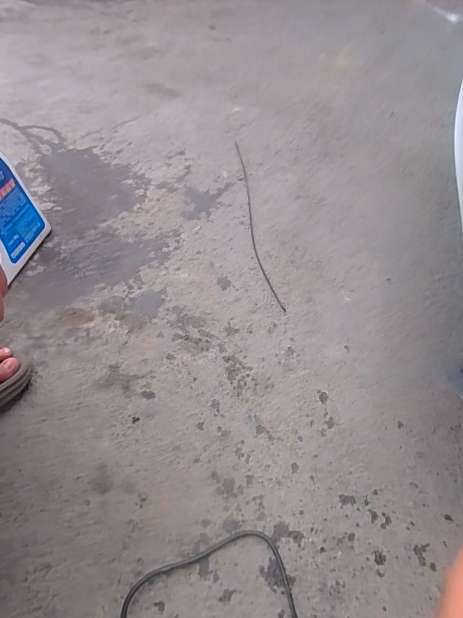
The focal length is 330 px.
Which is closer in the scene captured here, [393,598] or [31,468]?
[393,598]

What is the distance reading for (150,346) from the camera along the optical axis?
24.06 inches

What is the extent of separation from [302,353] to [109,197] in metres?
0.624

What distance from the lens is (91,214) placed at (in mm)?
821

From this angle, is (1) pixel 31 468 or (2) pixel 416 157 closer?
(1) pixel 31 468

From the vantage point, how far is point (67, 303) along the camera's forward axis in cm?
65.4

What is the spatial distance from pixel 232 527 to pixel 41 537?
257mm

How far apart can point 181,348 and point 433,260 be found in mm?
558

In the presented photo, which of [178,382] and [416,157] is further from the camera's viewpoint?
[416,157]

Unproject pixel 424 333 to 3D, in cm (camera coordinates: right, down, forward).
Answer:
(36.2, 4.7, 62.2)

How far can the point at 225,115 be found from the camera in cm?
101.0

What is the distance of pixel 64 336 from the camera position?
24.12 inches

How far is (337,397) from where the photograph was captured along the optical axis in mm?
562

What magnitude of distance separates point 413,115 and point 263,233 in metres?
0.595

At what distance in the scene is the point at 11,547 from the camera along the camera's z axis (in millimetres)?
439

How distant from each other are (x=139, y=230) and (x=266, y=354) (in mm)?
427

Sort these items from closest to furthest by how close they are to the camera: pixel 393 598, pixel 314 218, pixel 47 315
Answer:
1. pixel 393 598
2. pixel 47 315
3. pixel 314 218

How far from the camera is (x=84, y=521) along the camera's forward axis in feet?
1.497

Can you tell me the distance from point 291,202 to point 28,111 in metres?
1.009

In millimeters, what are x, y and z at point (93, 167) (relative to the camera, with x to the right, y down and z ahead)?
(-389, -398, 934)

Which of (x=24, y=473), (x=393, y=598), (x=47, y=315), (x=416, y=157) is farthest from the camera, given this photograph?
(x=416, y=157)

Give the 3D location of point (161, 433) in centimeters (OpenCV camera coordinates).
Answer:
(-11.1, 19.7, 52.6)

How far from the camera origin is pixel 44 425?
1.732 feet
